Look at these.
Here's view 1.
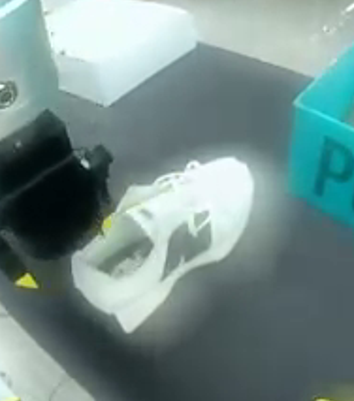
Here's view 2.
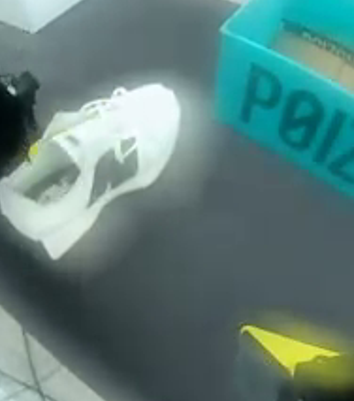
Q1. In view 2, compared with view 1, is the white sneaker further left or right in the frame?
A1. Left

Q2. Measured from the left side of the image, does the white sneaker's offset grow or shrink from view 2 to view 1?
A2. Grow

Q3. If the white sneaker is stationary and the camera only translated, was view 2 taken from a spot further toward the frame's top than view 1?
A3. No

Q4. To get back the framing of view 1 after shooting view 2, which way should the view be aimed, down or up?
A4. Up

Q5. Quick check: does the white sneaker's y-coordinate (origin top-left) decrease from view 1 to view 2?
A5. Yes

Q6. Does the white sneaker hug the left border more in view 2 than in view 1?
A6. Yes

